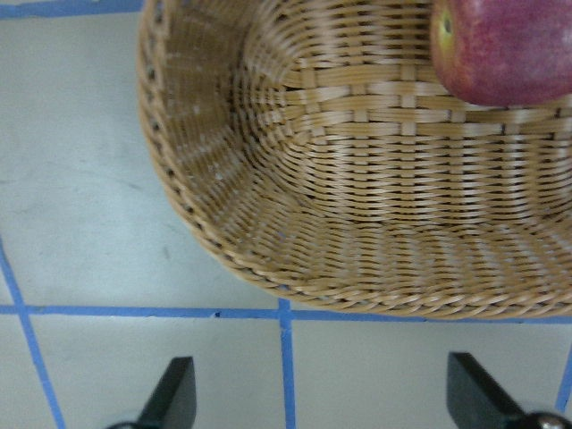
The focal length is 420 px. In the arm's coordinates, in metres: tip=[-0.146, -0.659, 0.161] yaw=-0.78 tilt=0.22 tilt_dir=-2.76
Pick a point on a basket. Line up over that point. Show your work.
Basket: at (316, 156)
Going straight down, the gripper lands at: (321, 246)
Error right in the image ≈ -0.003 m
Error up in the image ≈ 0.056 m
Image right, in the arm's axes = (cos(yaw), sin(yaw)) = (cos(-0.78), sin(-0.78)) = (0.711, -0.703)
Image up, in the arm's axes = (-sin(yaw), cos(yaw)) = (0.703, 0.711)
Move = error right · image right + error up · image up = -0.003 · (0.711, -0.703) + 0.056 · (0.703, 0.711) = (0.037, 0.042) m
New position = tip + move = (-0.146, -0.659) + (0.037, 0.042) = (-0.109, -0.617) m
Length of the move = √(0.037² + 0.042²) = 0.056 m
Lined up before the move (within 0.02 m)? 0.056 ≥ 0.02, so no
